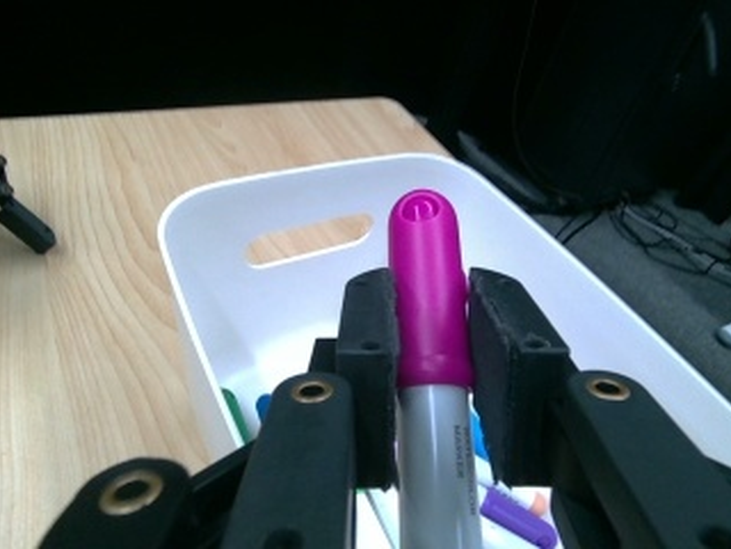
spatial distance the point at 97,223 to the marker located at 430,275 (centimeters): 39
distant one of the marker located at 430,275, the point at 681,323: point at 681,323
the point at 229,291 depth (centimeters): 28
